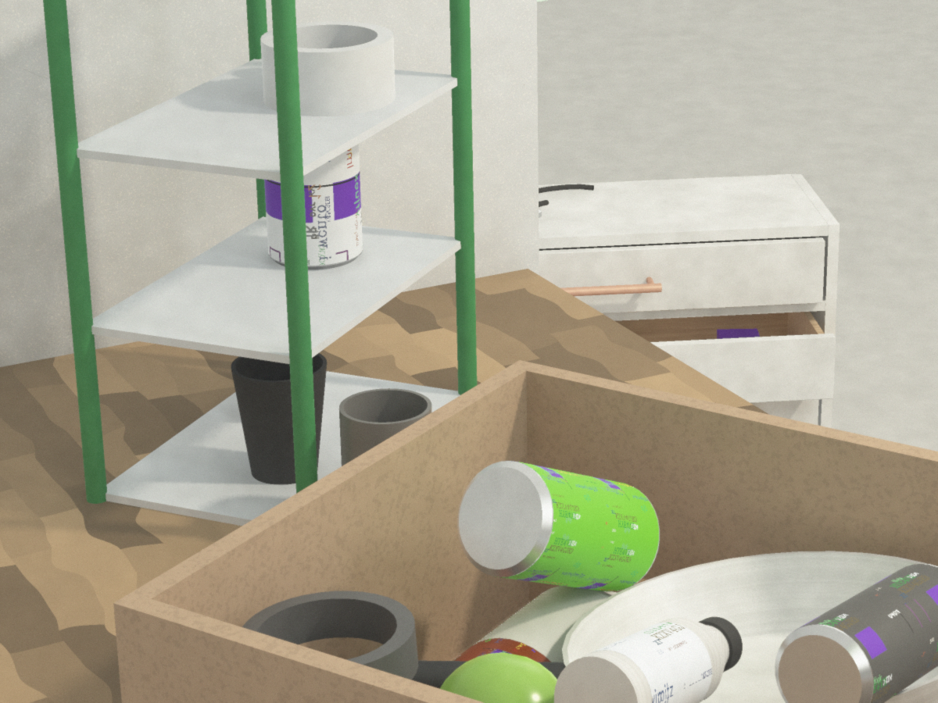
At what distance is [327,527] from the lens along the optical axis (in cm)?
133.0

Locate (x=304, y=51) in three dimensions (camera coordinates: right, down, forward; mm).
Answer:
(-120, -218, 1675)

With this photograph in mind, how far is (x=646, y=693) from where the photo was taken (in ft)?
3.67

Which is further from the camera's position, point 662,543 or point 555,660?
point 662,543

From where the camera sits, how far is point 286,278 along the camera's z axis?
157.9cm

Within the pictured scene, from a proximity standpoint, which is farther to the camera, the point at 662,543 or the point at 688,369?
the point at 688,369

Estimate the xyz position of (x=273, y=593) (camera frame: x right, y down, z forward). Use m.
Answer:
(-0.110, 0.136, 1.296)

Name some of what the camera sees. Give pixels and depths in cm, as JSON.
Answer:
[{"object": "bottle", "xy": [655, 665], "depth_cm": 113.7}]

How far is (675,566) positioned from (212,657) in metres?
0.40

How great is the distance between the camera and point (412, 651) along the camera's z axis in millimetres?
1221

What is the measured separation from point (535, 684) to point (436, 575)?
0.894ft

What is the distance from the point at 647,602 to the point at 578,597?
4.3cm

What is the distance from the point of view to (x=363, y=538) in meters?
1.36

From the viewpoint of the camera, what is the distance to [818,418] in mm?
2904

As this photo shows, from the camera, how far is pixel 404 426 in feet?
5.25

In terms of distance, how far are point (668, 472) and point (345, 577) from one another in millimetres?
229

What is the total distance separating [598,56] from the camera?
5.70m

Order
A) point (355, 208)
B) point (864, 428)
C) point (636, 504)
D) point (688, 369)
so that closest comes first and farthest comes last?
point (636, 504)
point (355, 208)
point (688, 369)
point (864, 428)
